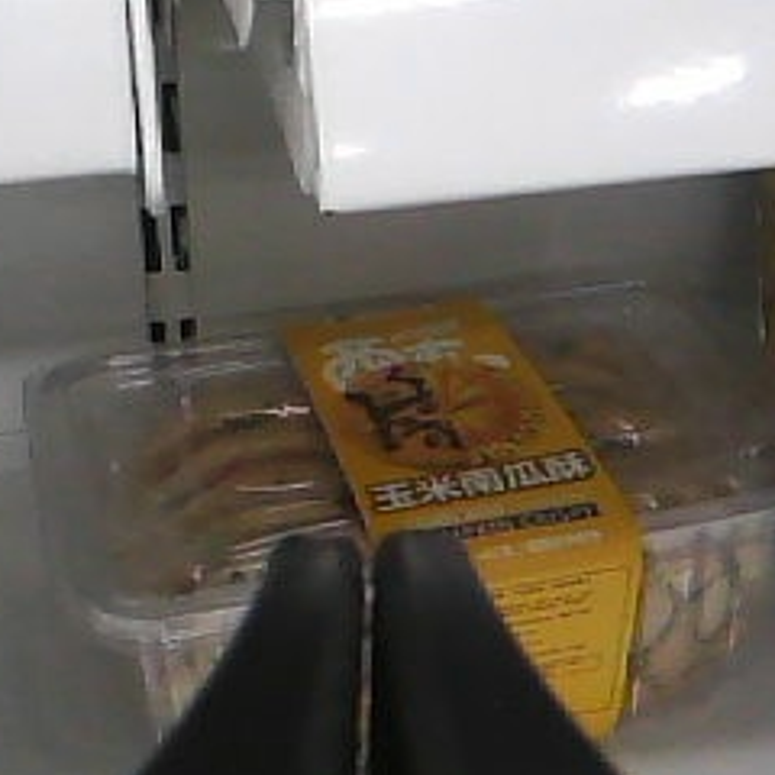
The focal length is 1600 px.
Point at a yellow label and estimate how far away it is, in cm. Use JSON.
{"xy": [453, 440], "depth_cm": 47.2}
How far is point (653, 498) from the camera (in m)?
0.453
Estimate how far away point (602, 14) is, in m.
0.199
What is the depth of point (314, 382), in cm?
50.8
